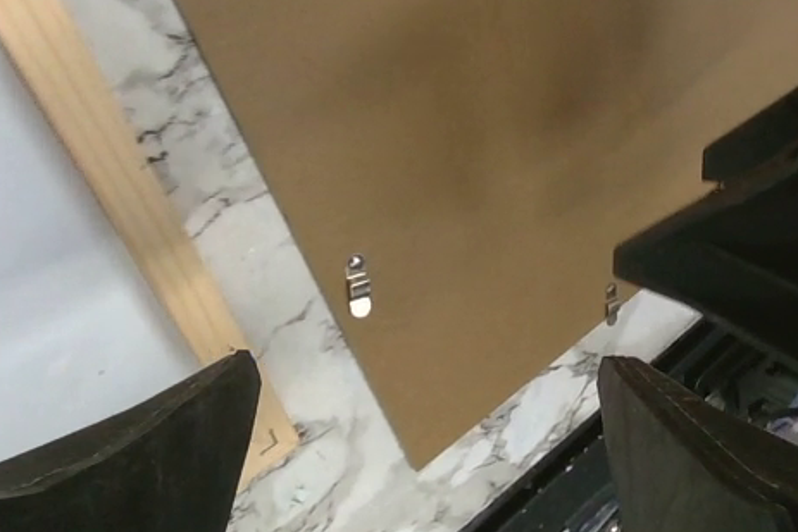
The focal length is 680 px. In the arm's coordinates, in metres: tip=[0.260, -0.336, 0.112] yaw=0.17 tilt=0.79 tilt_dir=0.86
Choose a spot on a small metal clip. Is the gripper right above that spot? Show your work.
Small metal clip: at (359, 288)
Where the gripper would land: (263, 255)
Gap right in the image ~ 0.034 m
Gap up in the image ~ -0.021 m
Image right, in the arm's axes = (cos(yaw), sin(yaw)) = (cos(0.17), sin(0.17)) = (0.986, 0.169)
Image up, in the arm's axes = (-sin(yaw), cos(yaw)) = (-0.169, 0.986)
Move = gap right * image right + gap up * image up = 0.034 * (0.986, 0.169) + (-0.021) * (-0.169, 0.986) = (0.037, -0.015) m
New position = tip + move = (0.260, -0.336) + (0.037, -0.015) = (0.297, -0.351) m
Distance to move = sqrt(0.037**2 + (-0.015)**2) = 0.040 m
Lined up (within 0.02 m)? 0.040 >= 0.02, so no
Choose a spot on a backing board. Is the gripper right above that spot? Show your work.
Backing board: at (478, 66)
Where the gripper would land: (263, 255)
Gap right in the image ~ 0.085 m
Gap up in the image ~ 0.053 m
Image right, in the arm's axes = (cos(yaw), sin(yaw)) = (cos(0.17), sin(0.17)) = (0.986, 0.169)
Image up, in the arm's axes = (-sin(yaw), cos(yaw)) = (-0.169, 0.986)
Move = gap right * image right + gap up * image up = 0.085 * (0.986, 0.169) + 0.053 * (-0.169, 0.986) = (0.075, 0.067) m
New position = tip + move = (0.260, -0.336) + (0.075, 0.067) = (0.335, -0.269) m
Distance to move = sqrt(0.075**2 + 0.067**2) = 0.101 m
Lined up (within 0.02 m)? 0.101 >= 0.02, so no
